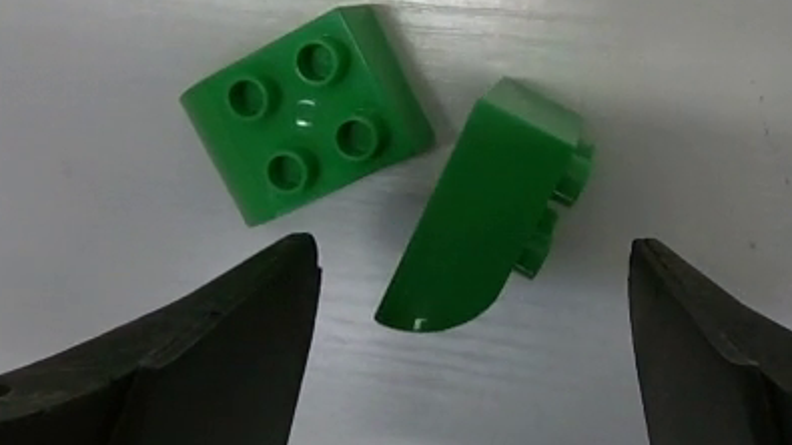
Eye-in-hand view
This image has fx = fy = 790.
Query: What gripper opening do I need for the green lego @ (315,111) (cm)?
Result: 3 cm
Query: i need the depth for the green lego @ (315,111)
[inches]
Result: I'd estimate 6 in.
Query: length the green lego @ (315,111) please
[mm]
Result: It measures roughly 43 mm.
